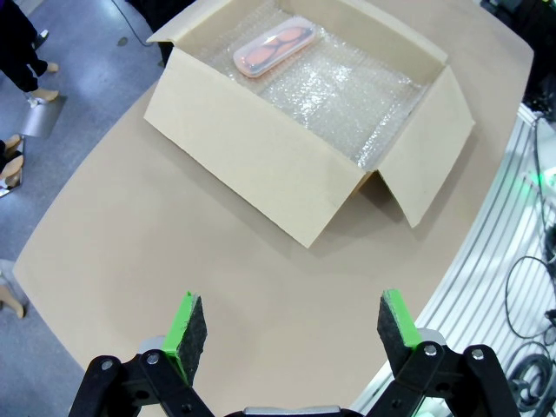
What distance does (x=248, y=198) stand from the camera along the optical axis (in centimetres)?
43.7

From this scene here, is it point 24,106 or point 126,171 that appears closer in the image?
point 126,171

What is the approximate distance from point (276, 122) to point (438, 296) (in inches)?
18.51

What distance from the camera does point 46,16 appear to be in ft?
5.477

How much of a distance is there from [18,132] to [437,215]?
7.004ft

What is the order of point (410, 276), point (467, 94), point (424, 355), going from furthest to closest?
point (467, 94) → point (410, 276) → point (424, 355)

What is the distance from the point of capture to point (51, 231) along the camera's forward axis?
45.4 centimetres

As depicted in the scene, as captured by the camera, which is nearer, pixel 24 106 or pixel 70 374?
pixel 70 374

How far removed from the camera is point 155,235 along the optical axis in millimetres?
454

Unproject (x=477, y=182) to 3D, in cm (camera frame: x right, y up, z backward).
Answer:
(35.3, 5.4, -47.8)

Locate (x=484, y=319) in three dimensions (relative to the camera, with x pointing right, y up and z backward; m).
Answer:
(0.452, -0.231, -0.558)

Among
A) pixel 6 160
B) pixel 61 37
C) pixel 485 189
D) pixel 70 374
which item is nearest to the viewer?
pixel 485 189

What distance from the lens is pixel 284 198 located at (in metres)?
0.416

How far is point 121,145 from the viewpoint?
490 mm

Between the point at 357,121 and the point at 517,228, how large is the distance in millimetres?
503

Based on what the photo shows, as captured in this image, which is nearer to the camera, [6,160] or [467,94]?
[467,94]

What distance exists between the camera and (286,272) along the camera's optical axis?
444 millimetres

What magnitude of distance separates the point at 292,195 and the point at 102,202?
1.031 ft

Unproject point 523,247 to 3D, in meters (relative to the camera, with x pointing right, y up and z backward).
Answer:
(0.596, -0.082, -0.597)

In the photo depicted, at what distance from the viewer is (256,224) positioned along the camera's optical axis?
460mm

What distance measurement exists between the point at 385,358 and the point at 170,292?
0.333 metres

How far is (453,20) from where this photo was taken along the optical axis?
1.875 ft

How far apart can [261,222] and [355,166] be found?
0.164 meters
